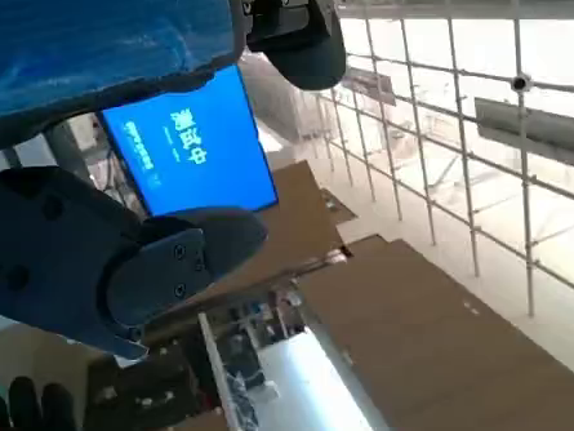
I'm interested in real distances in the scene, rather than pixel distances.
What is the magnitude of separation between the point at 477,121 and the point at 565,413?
2.00m

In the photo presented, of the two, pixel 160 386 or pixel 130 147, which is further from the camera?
pixel 160 386

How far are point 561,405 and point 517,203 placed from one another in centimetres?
151.9

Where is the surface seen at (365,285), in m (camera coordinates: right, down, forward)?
(0.547, 0.493, 3.633)

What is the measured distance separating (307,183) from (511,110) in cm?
157.2

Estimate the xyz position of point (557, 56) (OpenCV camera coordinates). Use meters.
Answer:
(1.525, -0.902, 2.944)

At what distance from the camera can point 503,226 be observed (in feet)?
12.57

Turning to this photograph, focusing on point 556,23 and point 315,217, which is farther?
point 315,217

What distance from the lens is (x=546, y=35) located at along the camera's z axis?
9.744ft

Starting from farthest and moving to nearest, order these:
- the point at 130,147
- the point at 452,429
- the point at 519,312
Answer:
the point at 519,312, the point at 452,429, the point at 130,147

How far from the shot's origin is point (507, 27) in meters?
3.20

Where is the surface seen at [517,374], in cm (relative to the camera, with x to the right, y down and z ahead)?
(119.6, 82.8, 274.1)

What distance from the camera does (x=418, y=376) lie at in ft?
9.34

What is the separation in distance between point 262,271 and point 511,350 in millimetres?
1691

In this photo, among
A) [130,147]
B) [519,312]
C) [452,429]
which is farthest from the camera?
[519,312]

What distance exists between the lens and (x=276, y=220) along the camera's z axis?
155.04 inches

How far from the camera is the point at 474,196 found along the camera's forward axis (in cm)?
404.3

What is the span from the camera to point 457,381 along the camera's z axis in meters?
2.77

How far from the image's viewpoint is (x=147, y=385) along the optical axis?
9.757 feet

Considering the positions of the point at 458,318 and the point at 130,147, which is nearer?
the point at 130,147

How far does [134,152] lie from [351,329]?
7.384 feet

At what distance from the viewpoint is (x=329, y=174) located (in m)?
5.69

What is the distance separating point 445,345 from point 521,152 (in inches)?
54.36
